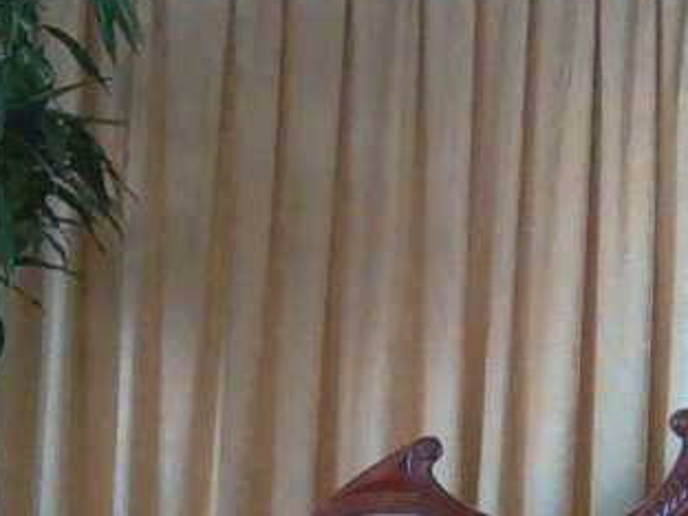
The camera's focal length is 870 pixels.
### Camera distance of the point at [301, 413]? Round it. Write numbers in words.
Two hundred thirty-eight centimetres

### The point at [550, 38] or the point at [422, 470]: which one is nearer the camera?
The point at [422, 470]

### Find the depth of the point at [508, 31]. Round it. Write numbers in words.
Two hundred forty-six centimetres

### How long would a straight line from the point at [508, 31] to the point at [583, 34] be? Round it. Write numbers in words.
Twenty-one centimetres

